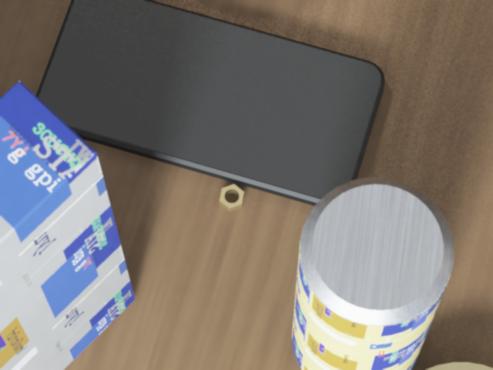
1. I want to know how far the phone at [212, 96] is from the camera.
73.1 centimeters
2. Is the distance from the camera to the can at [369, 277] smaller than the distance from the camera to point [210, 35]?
yes
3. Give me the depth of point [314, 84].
73.3 centimeters
